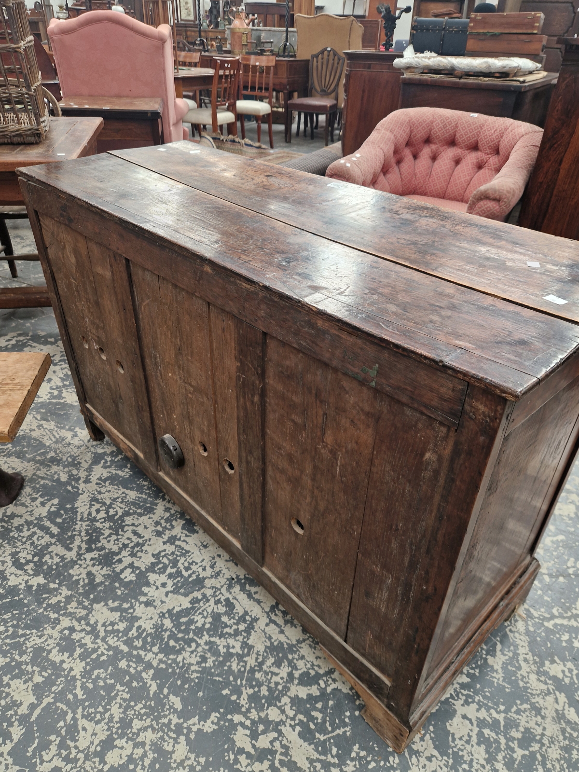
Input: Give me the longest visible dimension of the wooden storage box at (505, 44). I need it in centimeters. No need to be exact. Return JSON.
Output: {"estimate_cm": 35}
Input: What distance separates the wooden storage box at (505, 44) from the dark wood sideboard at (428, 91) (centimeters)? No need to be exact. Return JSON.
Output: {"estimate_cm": 44}
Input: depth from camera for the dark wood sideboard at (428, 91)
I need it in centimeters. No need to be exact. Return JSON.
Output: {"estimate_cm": 285}
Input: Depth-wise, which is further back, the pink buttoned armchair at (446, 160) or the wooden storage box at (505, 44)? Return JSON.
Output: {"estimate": "wooden storage box"}
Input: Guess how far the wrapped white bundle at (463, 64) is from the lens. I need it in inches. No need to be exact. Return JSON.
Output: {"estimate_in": 106}
